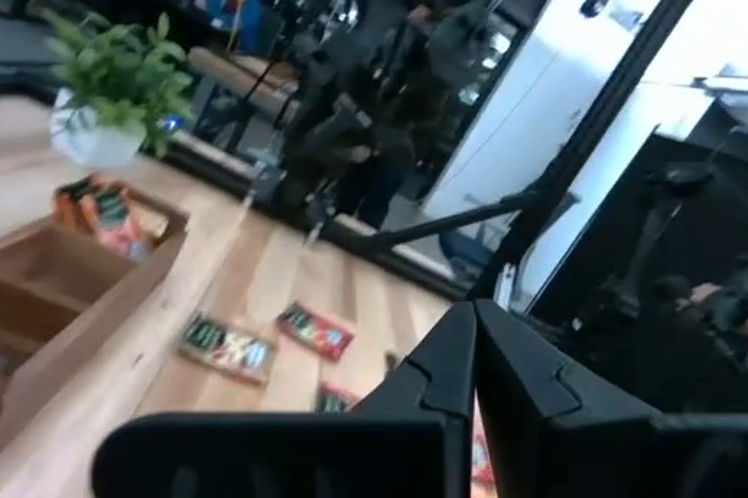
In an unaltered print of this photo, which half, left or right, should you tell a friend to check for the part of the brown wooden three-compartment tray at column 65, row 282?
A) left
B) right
A
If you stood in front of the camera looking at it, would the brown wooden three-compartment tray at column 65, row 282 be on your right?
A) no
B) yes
B
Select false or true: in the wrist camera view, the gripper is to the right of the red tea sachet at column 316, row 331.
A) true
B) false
A
